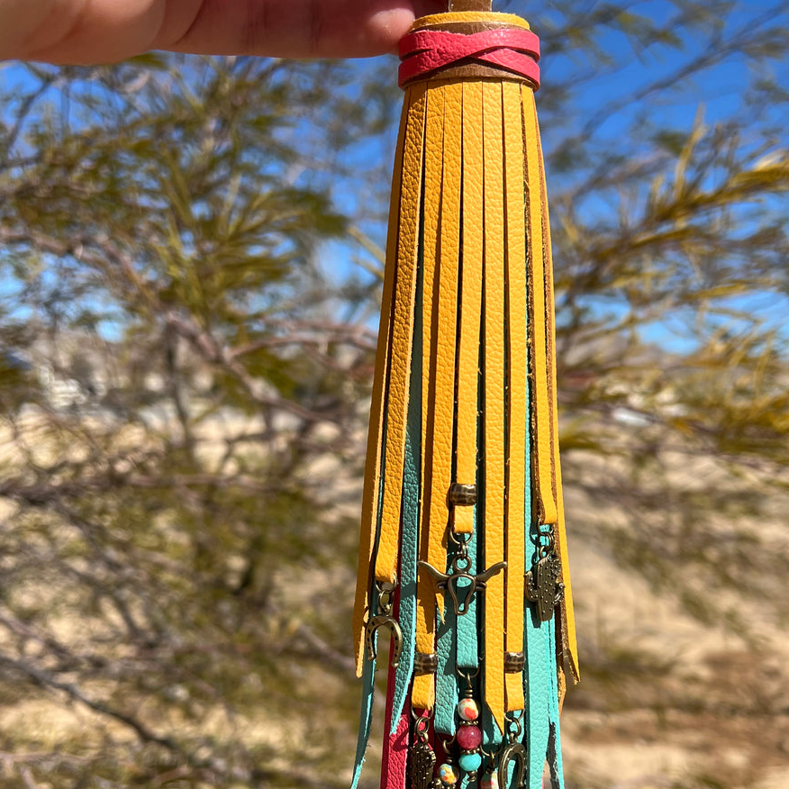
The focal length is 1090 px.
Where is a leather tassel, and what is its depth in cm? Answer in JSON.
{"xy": [469, 541], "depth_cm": 23.7}
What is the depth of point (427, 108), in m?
0.239
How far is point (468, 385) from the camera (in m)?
0.237
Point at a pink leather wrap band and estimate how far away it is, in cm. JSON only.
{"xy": [470, 49], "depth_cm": 23.2}
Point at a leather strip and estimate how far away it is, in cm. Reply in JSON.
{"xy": [494, 405], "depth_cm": 23.8}
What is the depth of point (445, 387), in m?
0.237
